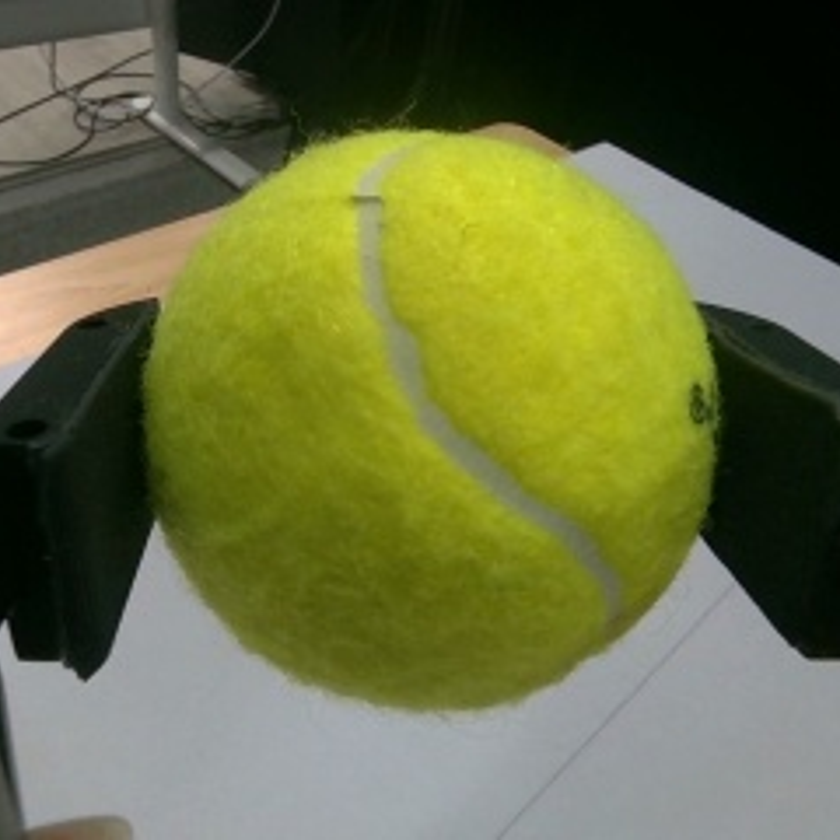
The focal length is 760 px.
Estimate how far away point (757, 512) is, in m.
0.090
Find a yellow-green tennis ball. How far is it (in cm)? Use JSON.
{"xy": [432, 393], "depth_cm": 7.3}
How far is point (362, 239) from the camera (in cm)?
7.6
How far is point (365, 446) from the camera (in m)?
0.074
